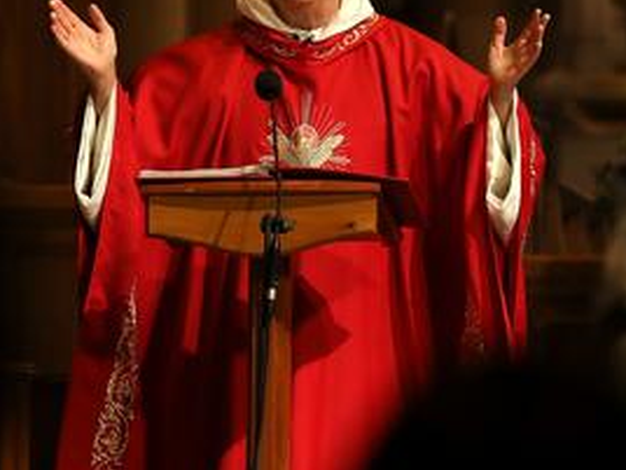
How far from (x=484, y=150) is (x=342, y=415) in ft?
2.49

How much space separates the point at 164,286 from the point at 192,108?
409 millimetres

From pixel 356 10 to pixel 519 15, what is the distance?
47.5 feet

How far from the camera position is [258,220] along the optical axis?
13078mm

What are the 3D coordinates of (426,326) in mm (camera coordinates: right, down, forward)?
(256, 206, 14705)

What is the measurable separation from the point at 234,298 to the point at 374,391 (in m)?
0.38

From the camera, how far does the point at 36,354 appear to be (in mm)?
16964

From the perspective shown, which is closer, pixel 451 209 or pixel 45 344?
pixel 451 209

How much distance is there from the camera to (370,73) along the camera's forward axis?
14846 millimetres

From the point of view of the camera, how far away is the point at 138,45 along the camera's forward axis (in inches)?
948

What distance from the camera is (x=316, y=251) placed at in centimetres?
1459

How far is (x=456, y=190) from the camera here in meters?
14.5

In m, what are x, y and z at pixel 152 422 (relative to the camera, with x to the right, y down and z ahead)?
(-0.36, 0.43, 14.82)

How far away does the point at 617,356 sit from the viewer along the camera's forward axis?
15.4 ft

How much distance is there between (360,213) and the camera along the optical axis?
12.9 meters

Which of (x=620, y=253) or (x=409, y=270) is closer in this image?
(x=620, y=253)

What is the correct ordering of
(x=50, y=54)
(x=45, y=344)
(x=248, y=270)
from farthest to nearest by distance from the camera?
(x=50, y=54), (x=45, y=344), (x=248, y=270)

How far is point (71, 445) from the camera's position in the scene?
14.7 metres

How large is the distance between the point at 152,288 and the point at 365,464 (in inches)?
443

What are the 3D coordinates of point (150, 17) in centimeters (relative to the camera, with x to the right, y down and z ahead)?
(-61, -81, 2433)

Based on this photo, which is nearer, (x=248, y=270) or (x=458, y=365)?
(x=458, y=365)

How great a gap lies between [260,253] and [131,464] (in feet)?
5.83

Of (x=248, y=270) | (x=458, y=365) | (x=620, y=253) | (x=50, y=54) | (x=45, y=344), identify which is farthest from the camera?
(x=50, y=54)
